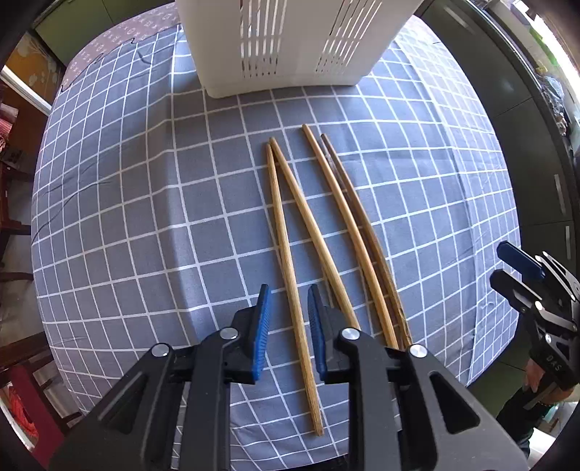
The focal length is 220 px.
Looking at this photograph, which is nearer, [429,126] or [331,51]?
[331,51]

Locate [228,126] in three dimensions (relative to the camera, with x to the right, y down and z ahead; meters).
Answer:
(-0.043, -0.080, 0.143)

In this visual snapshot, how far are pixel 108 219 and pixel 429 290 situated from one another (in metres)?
0.263

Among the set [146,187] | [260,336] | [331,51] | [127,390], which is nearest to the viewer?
[127,390]

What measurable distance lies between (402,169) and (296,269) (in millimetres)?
117

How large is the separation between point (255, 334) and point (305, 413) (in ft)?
0.401

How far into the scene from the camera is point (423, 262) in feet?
0.515

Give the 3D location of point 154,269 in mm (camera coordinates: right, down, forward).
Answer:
(-91, 22, 132)

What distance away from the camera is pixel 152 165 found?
134 mm

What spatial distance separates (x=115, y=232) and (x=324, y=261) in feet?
0.500

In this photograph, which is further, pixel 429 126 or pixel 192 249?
pixel 429 126

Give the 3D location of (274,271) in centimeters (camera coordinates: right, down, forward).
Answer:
(-0.9, 2.2, 14.2)

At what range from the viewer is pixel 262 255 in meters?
0.141

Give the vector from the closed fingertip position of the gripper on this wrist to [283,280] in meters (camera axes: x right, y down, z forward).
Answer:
(-0.003, -0.007, 0.012)

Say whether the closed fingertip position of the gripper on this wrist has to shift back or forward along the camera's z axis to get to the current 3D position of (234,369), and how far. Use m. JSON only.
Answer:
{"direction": "back", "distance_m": 0.066}

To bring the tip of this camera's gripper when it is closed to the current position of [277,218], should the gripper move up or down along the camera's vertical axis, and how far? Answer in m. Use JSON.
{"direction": "up", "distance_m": 0.047}

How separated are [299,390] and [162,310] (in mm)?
115

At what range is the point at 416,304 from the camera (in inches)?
6.08

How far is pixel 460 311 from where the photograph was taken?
16.2 cm

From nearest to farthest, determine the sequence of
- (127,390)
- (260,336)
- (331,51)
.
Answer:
1. (127,390)
2. (260,336)
3. (331,51)

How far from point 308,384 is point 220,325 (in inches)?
3.01

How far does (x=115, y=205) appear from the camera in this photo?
0.129 meters

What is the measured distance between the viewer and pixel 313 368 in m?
0.141

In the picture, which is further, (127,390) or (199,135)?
(199,135)

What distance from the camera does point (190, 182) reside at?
138mm

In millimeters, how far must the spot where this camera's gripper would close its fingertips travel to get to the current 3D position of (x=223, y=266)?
45

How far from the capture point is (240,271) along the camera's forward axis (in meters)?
0.139
